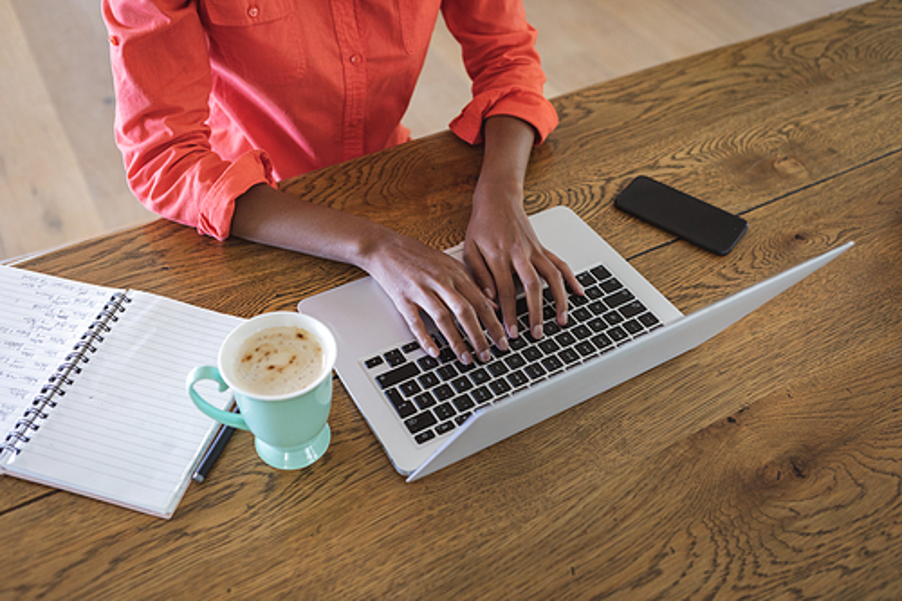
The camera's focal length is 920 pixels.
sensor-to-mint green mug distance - 24.5 inches
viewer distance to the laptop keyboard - 29.0 inches
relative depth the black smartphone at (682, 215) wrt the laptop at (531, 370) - 5.8 inches
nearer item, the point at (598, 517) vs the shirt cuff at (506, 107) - The point at (598, 517)
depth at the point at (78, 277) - 31.2 inches
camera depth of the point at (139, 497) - 25.6 inches
